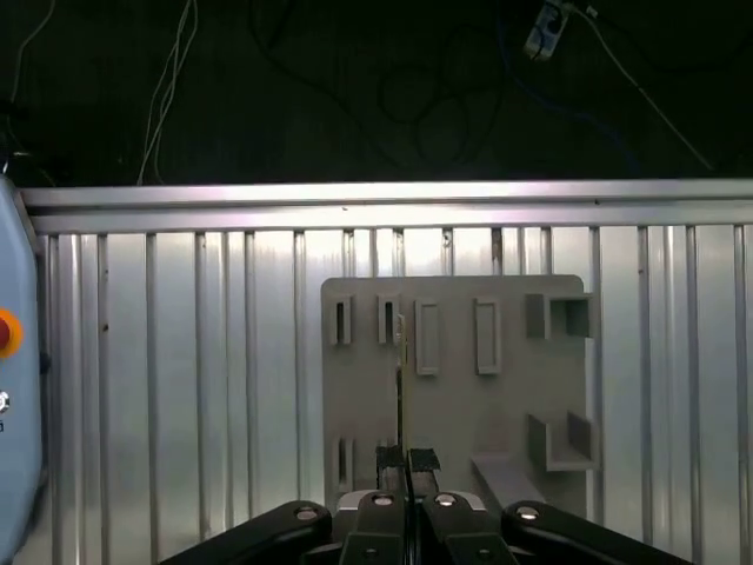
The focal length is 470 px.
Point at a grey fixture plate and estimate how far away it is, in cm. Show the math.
Pixel: (495, 379)
Edge pixels: (324, 396), (585, 394)
Apparent size = sqrt((585 - 324)^2 + (396 - 394)^2) = 261 px
Real size: about 20.6 cm
Distance from the camera = focal length * real size / apparent size = 470 * 20.6 / 261 = 37.1 cm
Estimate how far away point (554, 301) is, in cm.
36.8
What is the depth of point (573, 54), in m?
1.203
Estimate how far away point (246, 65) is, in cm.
119.6
